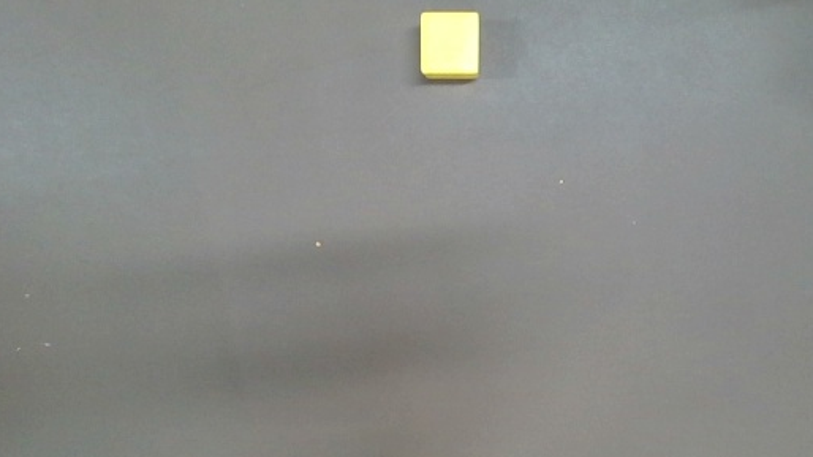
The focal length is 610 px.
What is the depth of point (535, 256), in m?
0.61
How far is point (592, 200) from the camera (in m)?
0.59
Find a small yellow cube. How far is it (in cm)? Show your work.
Position in the image: (451, 33)
Opposite edges: (449, 11), (449, 79)
Size in the image = 79 - 11 = 68 px
True size ≈ 5.5 cm
Depth = focal length × true size / size in the image = 610 × 5.5 / 68 = 49.3 cm
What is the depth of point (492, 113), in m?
0.58
